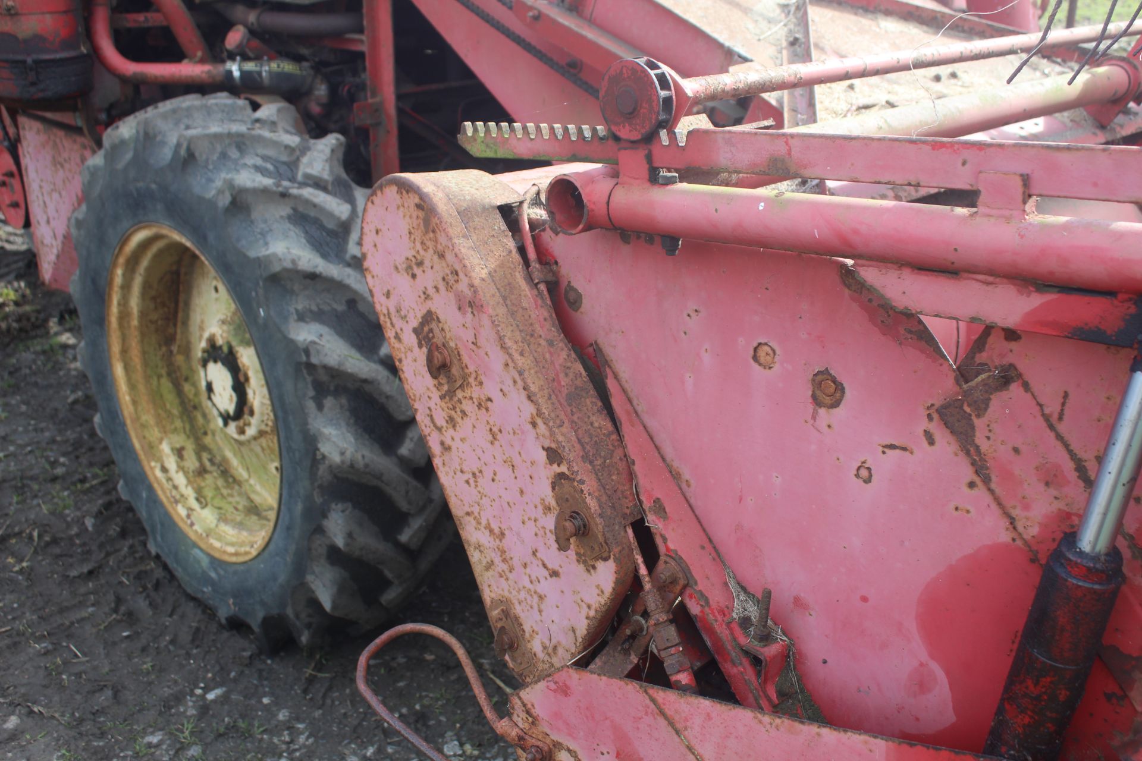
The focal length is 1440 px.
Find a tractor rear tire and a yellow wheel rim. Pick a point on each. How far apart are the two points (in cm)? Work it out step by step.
Tractor rear tire: pixel (249, 370), depth ≈ 312.8 cm
Yellow wheel rim: pixel (193, 393), depth ≈ 348.8 cm
Gap in the image plane ≈ 22.2 cm
Depth gap = 348.8 - 312.8 = 36.0 cm
Straight-line distance = sqrt(gap in the image plane^2 + depth gap^2) = sqrt(22.2^2 + 36.0^2) = 42.3 cm
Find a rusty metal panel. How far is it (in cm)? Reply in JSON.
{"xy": [502, 415], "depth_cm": 228.2}
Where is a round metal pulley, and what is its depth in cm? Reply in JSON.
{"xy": [636, 98], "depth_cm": 201.7}
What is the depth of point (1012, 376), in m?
1.872
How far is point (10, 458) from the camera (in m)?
4.039
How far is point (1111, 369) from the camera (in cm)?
180.4
